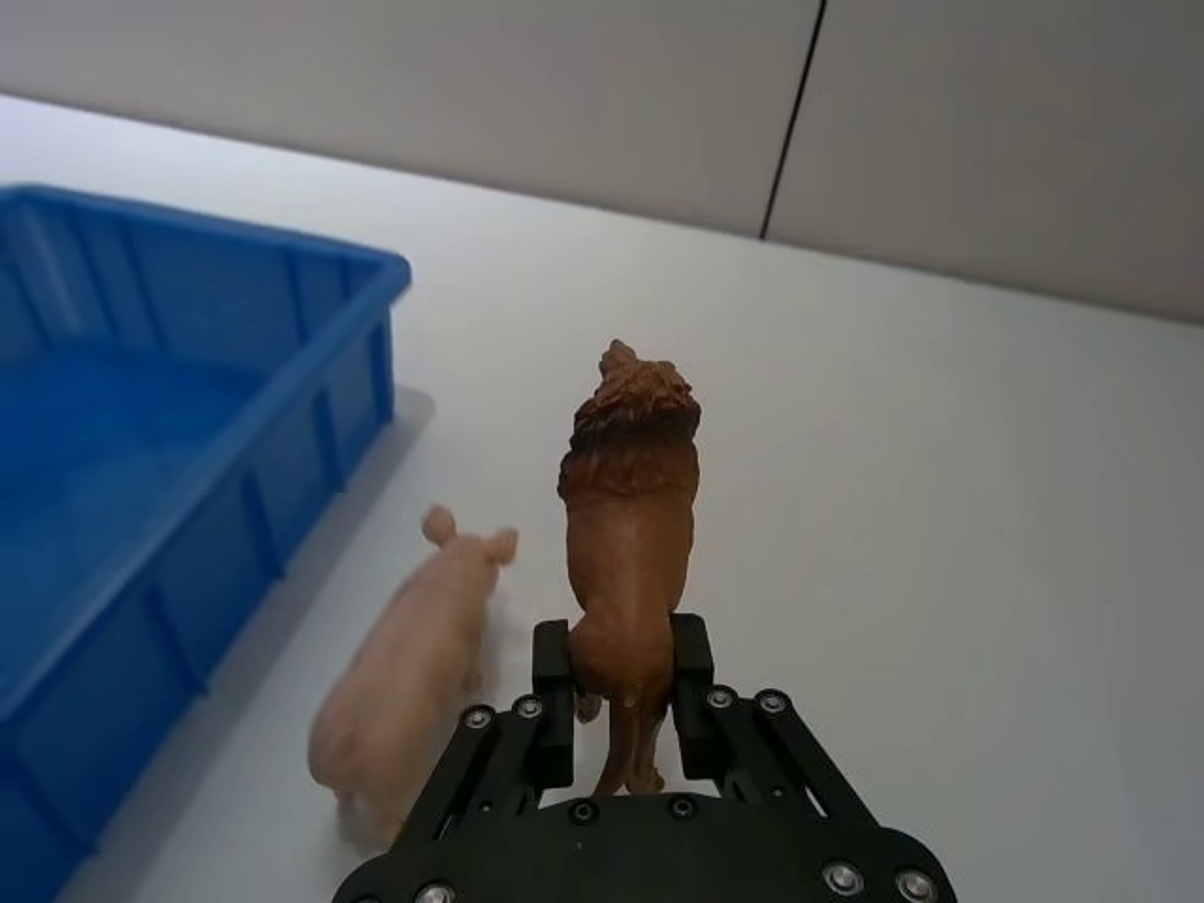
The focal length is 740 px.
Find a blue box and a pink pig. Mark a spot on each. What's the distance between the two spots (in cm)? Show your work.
Blue box: pixel (198, 362), depth: about 34.1 cm
Pink pig: pixel (399, 695), depth: about 18.0 cm
Difference in the image plane: about 17.0 cm
Depth difference = 34.1 - 18.0 = 16.1 cm
Total distance = sqrt(difference in the image plane^2 + depth difference^2) = sqrt(17.0^2 + 16.1^2) = 23.4 cm
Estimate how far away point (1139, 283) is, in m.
0.511
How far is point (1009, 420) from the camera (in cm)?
38.8
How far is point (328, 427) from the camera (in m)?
0.266
